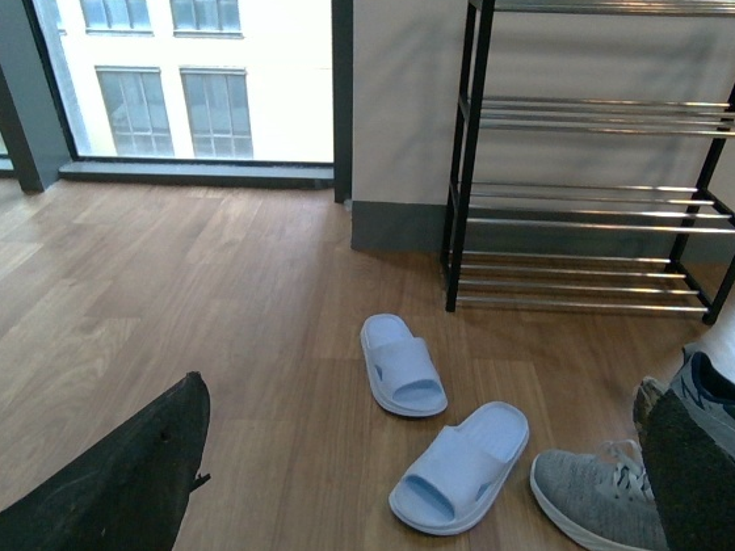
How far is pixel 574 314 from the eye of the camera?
0.924m

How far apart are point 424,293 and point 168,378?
1.557 ft

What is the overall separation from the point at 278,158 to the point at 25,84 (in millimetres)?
708

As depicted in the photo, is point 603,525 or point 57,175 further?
point 57,175

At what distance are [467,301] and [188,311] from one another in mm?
516

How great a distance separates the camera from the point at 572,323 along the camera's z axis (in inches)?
35.53

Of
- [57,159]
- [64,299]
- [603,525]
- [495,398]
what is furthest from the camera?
[57,159]

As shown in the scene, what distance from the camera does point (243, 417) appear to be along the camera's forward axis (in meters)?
0.744

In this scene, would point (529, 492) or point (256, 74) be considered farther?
point (256, 74)

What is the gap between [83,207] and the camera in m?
1.418

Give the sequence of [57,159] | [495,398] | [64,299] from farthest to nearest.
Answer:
[57,159], [64,299], [495,398]

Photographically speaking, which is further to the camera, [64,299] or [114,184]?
[114,184]

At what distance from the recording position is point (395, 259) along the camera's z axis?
3.634ft

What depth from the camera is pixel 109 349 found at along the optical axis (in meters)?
0.880

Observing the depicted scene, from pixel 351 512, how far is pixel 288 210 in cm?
86.3

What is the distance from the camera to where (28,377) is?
2.714 ft

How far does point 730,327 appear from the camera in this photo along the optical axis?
0.882m

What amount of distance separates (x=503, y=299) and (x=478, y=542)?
0.455 metres

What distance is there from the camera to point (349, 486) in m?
0.658

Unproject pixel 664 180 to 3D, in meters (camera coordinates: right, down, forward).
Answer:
(0.559, -0.179, 0.977)

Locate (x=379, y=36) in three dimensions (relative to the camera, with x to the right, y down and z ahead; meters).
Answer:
(0.021, -0.400, 0.875)

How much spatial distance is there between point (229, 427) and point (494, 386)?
39.1cm

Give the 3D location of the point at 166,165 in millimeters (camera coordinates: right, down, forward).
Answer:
(-604, -329, 1572)
